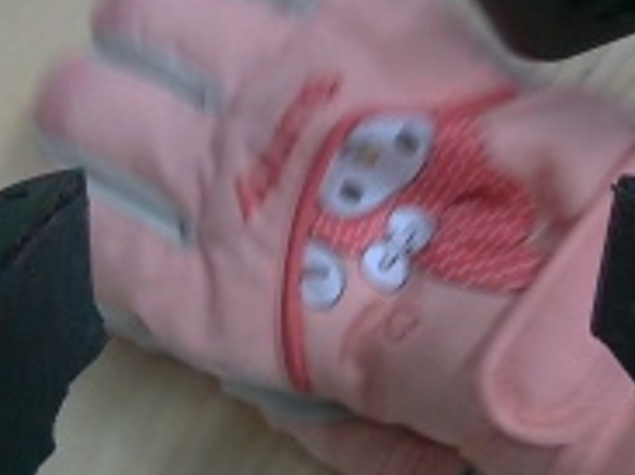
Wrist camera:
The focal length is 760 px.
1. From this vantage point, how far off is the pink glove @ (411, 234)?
5.8 inches
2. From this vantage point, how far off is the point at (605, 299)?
4.0 inches
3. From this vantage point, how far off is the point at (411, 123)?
5.6 inches
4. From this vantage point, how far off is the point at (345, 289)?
5.9 inches
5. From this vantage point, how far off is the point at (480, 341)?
5.4 inches
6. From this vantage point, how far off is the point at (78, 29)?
10.3 inches
